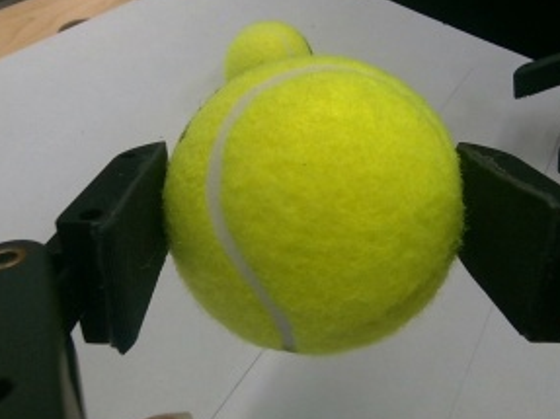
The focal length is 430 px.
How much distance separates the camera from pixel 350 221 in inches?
3.16

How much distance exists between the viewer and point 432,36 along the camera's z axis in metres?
0.43

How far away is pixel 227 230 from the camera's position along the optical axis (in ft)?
0.28

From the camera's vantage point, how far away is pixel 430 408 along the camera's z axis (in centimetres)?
20.6

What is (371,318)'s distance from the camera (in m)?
0.09

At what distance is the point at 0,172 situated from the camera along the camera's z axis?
0.26m

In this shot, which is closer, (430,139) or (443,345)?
(430,139)

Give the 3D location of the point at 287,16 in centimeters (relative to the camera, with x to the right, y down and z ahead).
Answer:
(0.8, -19.3, 42.2)

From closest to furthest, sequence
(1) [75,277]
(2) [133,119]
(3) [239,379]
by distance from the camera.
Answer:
(1) [75,277]
(3) [239,379]
(2) [133,119]

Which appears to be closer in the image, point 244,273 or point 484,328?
point 244,273

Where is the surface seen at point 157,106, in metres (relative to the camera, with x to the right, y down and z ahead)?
(-0.092, -0.077, 0.317)

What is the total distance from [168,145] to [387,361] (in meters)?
0.20

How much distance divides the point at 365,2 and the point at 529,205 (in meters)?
0.44

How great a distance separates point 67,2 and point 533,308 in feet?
1.64

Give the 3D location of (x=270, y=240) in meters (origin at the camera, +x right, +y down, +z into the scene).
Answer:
(-0.002, 0.006, 0.082)

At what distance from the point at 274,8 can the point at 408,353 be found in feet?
1.17

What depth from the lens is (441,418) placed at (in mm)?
203

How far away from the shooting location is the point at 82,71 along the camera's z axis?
1.096 feet

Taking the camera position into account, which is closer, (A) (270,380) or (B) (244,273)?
(B) (244,273)

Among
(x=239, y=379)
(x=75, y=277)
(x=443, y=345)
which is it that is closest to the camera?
(x=75, y=277)

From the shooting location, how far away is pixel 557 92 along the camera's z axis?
1.284 feet

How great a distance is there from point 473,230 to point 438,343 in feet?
0.49

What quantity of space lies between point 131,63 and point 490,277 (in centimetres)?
33.2
